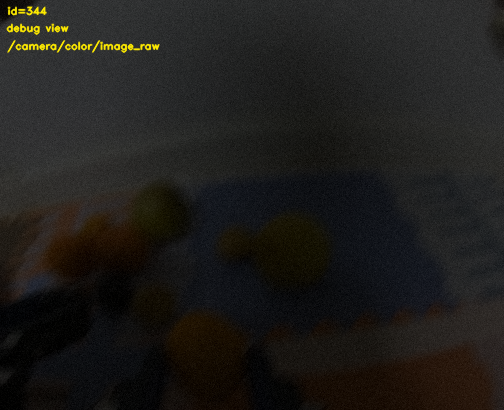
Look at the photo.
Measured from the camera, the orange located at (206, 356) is ten centimetres away.
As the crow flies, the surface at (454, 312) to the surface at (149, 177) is thirty-two centimetres.
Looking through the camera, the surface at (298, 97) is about thirty-two centimetres away.
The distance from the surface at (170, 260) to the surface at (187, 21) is twenty-three centimetres.
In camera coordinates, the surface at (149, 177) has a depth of thirty-three centimetres.
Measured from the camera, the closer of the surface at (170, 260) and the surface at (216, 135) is the surface at (170, 260).
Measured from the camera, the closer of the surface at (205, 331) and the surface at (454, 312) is the surface at (205, 331).
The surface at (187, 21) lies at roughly twenty-six centimetres from the camera.
